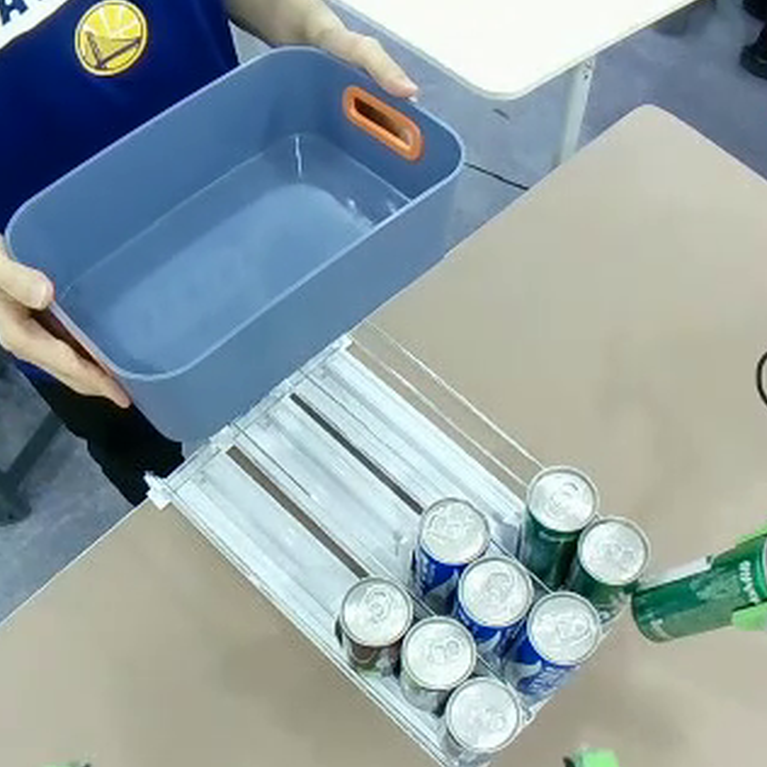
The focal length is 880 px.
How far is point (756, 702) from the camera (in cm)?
68.6
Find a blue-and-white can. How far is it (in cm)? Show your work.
Position in the image: (561, 634)
Opposite edges: (528, 622), (574, 669)
Apparent size = √((574 - 528)² + (669 - 622)²) = 66 px
Real size ≈ 4.6 cm
Depth = focal length × real size / apparent size = 880 × 4.6 / 66 = 61.3 cm
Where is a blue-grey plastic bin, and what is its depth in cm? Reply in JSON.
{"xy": [248, 226], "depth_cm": 64.5}
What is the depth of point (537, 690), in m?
0.655
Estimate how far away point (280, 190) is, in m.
0.659
